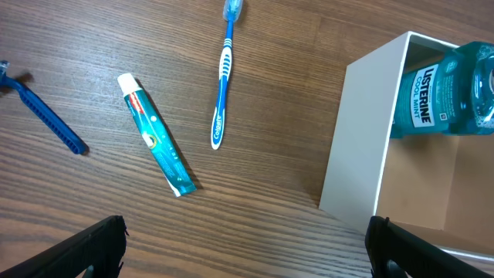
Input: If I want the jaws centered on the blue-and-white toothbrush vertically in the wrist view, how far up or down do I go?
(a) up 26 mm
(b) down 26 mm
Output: a
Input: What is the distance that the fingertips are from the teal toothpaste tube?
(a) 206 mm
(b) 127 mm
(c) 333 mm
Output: a
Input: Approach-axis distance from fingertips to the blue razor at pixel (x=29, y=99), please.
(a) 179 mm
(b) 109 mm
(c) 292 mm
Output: a
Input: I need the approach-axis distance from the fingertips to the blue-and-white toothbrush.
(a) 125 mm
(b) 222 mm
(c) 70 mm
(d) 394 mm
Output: b
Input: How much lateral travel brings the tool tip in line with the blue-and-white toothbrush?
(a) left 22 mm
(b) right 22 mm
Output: a
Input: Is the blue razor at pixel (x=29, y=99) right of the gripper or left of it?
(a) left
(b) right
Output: a
